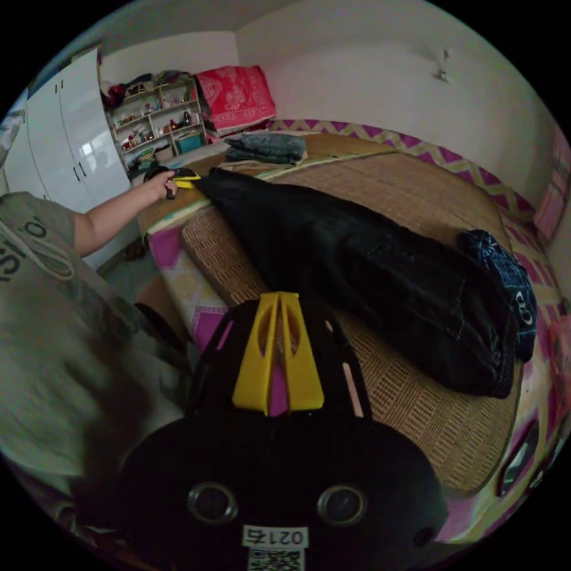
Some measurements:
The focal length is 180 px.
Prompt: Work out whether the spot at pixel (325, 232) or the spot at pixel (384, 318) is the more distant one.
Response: spot at pixel (325, 232)

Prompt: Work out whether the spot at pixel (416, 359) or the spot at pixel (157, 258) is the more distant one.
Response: spot at pixel (157, 258)

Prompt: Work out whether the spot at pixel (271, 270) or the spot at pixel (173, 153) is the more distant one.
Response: spot at pixel (173, 153)

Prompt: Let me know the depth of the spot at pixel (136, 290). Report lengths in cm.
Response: 157.2

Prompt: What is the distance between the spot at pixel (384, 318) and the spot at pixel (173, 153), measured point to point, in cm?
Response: 300.4

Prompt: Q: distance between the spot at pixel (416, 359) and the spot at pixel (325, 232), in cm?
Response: 28.8

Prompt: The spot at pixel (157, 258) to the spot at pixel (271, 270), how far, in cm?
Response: 36.2

